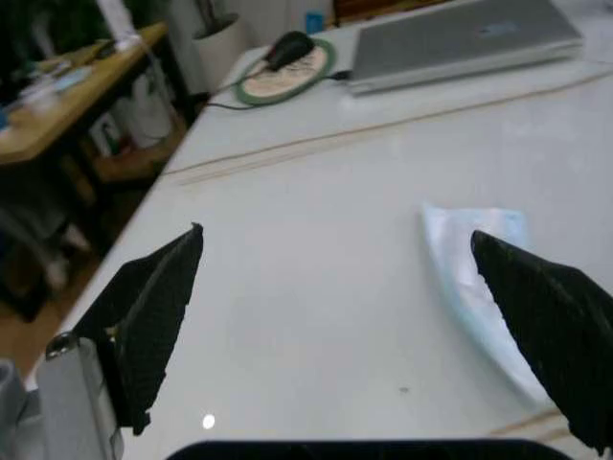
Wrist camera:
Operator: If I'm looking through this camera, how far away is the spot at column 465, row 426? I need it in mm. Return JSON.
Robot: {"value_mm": 207}
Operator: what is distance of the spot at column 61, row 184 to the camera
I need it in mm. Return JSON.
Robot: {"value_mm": 975}
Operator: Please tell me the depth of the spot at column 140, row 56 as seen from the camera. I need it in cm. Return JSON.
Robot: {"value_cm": 128.0}
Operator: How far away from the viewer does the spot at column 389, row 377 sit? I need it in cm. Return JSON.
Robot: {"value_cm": 23.9}
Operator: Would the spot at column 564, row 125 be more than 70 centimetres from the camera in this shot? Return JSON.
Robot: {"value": false}
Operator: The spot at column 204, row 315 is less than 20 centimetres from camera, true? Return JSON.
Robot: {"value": false}
